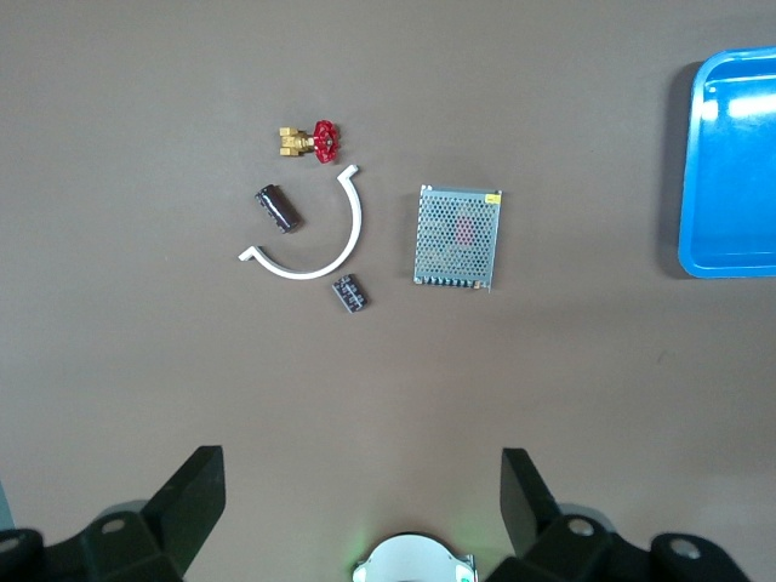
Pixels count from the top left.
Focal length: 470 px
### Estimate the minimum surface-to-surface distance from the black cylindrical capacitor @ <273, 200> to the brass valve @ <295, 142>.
4.2 cm

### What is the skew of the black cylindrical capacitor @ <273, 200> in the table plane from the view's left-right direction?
53 deg

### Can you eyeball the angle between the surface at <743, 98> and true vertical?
89 deg

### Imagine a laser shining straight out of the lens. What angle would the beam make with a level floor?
77 deg

